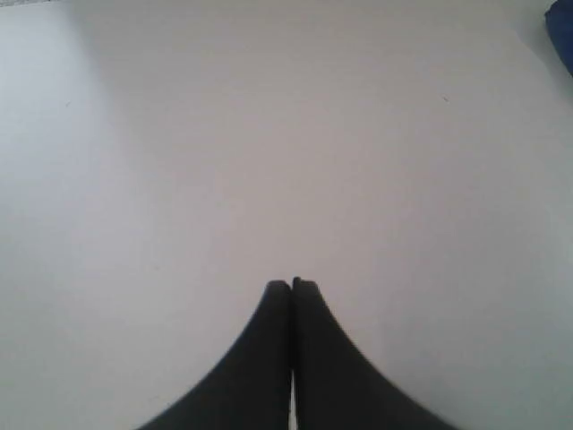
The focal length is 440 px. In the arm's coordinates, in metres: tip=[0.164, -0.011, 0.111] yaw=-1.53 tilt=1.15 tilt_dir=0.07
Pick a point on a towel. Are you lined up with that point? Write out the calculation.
Towel: at (564, 32)
Spot straight below the gripper: below the image
Offset right in the image ≈ 0.255 m
Offset up in the image ≈ 0.345 m
Image right, in the arm's axes = (cos(yaw), sin(yaw)) = (cos(-1.53), sin(-1.53)) = (0.041, -0.999)
Image up, in the arm's axes = (-sin(yaw), cos(yaw)) = (0.999, 0.041)
Move = offset right · image right + offset up · image up = 0.255 · (0.041, -0.999) + 0.345 · (0.999, 0.041) = (0.355, -0.241) m
Goal = tip + move = (0.164, -0.011) + (0.355, -0.241) = (0.519, -0.252) m
Distance to move = √(0.355² + (-0.241)²) = 0.429 m
Lined up (within 0.02 m)? 0.429 ≥ 0.02, so no
